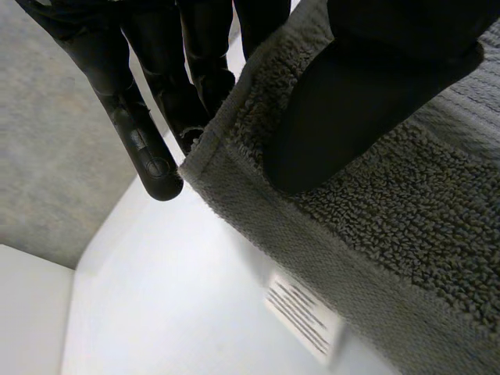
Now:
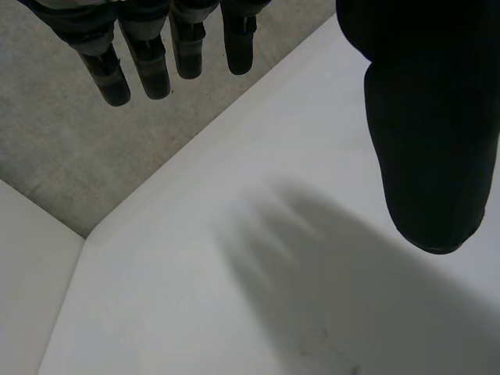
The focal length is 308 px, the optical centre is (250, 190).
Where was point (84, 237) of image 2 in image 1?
[73, 268]
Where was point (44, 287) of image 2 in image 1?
[34, 347]
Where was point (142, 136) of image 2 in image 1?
[112, 135]
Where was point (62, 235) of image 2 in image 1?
[45, 273]
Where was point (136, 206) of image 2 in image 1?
[124, 220]
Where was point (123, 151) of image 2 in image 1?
[94, 157]
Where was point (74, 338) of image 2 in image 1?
out of view
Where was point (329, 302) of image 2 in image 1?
out of view
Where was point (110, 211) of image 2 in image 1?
[96, 231]
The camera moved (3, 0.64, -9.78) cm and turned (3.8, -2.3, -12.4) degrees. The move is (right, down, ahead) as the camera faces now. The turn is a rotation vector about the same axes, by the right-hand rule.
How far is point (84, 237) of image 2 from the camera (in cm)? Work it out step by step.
In image 1: (73, 268)
Lens distortion: small
Corrected for the turn = (73, 268) rotated by (-3.8, 2.3, 12.4) degrees = (72, 249)
Shift in x = 72 − 84 = -12 px
Pixels from centre = 72 − 250 = -178 px
Depth = (focal length × move right − pixels from centre × move ahead) / shift = (308 × 3 − (-178) × (-9.78)) / (-12) = (924 − 1740.84) / (-12) = -816.84 / (-12) = 68.1 cm
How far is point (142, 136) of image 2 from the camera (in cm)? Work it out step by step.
In image 1: (112, 135)
Lens distortion: small
Corrected for the turn = (112, 135) rotated by (-3.8, 2.3, 12.4) degrees = (140, 130)
Shift in y = 130 − 136 = -6 px, too small to triangulate
Depth ≈ 64.5 cm
